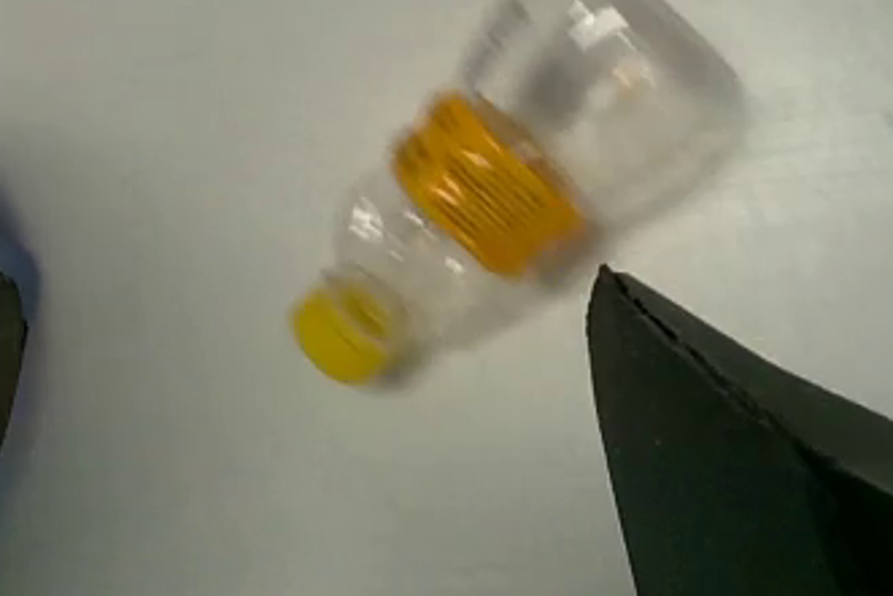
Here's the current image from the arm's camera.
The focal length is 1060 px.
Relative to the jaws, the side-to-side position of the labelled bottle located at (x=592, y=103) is 8.1 cm right.
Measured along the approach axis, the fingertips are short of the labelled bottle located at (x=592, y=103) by 14.5 cm.
